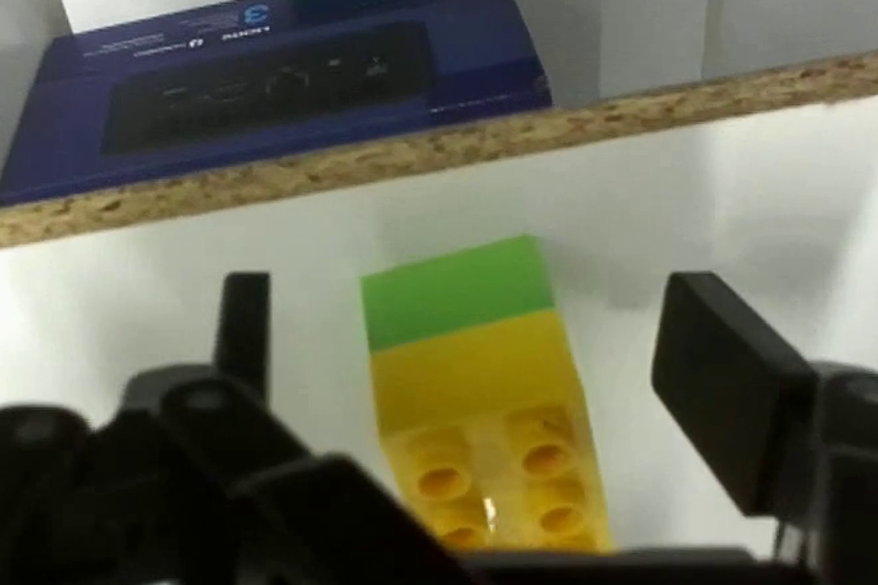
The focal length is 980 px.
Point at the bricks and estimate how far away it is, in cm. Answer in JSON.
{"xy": [469, 377], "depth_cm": 14.9}
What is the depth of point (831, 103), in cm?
15.2
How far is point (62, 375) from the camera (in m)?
0.181
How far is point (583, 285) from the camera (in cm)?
17.3
